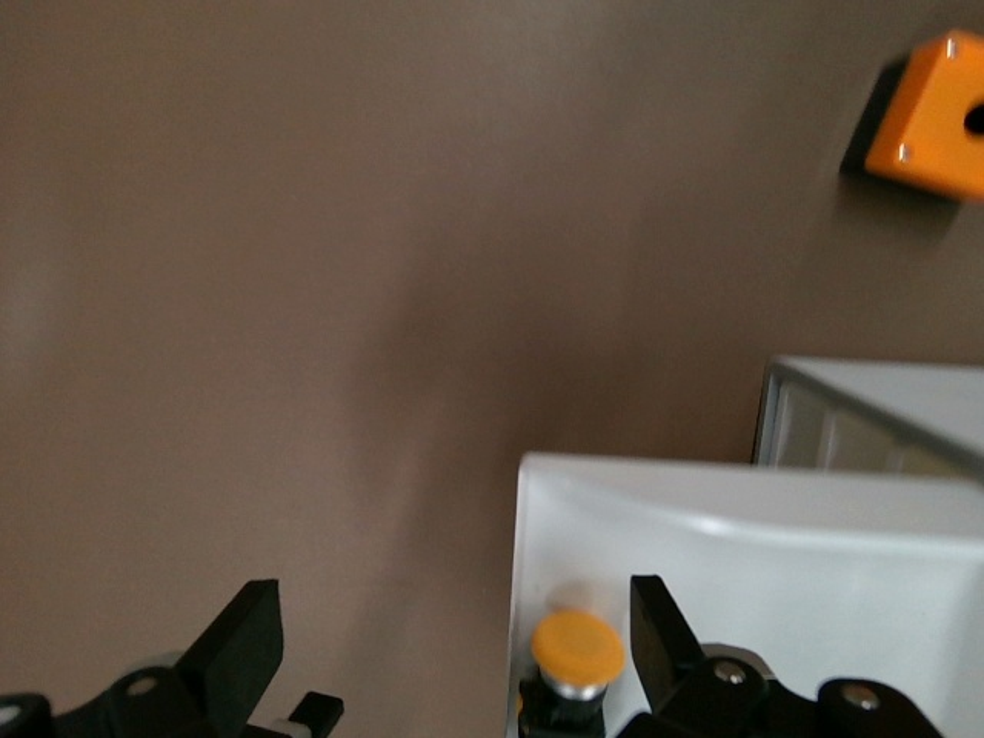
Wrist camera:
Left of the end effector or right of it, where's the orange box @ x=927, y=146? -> right
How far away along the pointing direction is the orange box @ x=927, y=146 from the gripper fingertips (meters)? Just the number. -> 0.206
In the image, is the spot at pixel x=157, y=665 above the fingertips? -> no
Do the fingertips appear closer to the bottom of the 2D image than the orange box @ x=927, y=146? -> yes
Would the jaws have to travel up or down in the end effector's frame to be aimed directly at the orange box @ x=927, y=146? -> up
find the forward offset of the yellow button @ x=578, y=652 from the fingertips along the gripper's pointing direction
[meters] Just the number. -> 0.080
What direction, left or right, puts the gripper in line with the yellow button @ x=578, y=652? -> right
